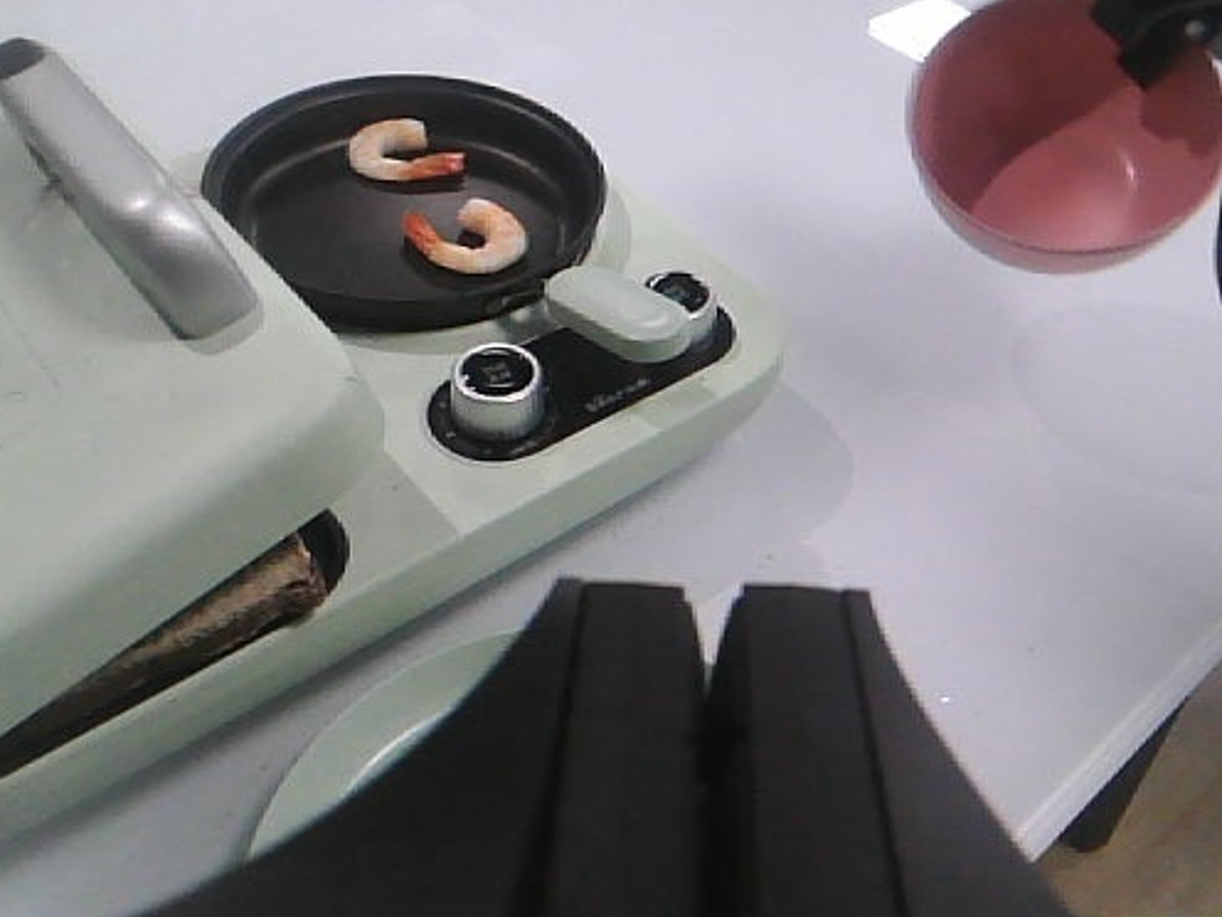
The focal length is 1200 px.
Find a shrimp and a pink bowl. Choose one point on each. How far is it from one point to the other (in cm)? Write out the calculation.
Shrimp: at (375, 144), depth: about 56.1 cm
Pink bowl: at (1060, 166), depth: about 54.6 cm
Offset across the image: about 31.3 cm
Depth offset = 56.1 - 54.6 = 1.5 cm
Straight-line distance = sqrt(offset across the image^2 + depth offset^2) = sqrt(31.3^2 + 1.5^2) = 31.3 cm
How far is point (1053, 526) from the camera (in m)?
0.52
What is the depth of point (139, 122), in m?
0.66
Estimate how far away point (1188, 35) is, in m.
0.47
